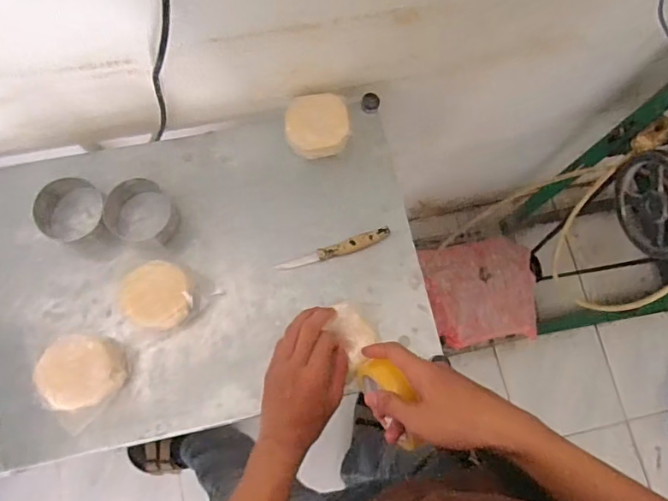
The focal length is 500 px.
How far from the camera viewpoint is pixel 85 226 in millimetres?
669

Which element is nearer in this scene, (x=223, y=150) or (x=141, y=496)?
(x=223, y=150)

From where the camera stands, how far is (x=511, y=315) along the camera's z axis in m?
1.19

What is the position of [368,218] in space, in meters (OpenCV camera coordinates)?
(0.046, -0.043, 0.668)

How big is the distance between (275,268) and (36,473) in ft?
3.19

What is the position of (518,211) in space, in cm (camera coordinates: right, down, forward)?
(48.5, -10.2, 130.6)

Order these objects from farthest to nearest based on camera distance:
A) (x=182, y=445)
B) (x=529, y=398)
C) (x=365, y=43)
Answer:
(x=529, y=398) → (x=182, y=445) → (x=365, y=43)

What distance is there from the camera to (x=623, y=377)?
4.442 feet

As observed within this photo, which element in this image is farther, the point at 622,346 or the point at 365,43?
the point at 622,346

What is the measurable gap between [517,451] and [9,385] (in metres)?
0.58

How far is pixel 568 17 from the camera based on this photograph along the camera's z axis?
788 mm

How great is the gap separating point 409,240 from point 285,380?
0.818ft

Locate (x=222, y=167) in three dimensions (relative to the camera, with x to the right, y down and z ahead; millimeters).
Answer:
(-154, -116, 692)

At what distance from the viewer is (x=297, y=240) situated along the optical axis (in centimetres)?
65.9

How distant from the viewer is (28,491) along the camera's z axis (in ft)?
3.88

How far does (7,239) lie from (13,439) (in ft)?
0.83

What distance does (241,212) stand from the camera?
0.67 metres

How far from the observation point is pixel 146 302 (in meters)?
0.59

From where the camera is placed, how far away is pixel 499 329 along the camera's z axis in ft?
3.86

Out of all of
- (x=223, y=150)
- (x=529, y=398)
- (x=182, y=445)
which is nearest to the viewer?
(x=223, y=150)

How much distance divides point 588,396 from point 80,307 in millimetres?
1261

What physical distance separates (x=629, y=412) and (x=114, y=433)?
131.3cm

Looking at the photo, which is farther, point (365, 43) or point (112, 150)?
point (112, 150)
